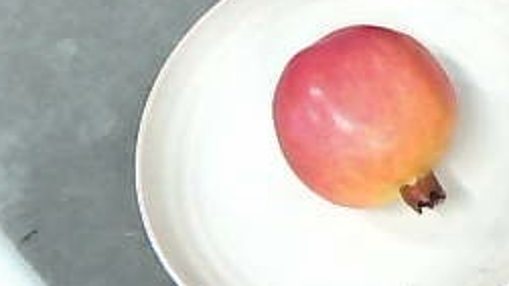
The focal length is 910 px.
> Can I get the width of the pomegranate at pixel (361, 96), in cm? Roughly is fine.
8
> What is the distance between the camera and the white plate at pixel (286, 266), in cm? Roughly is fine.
41
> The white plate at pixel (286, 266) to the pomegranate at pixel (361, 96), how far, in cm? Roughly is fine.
9
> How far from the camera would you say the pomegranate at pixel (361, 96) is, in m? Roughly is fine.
0.37
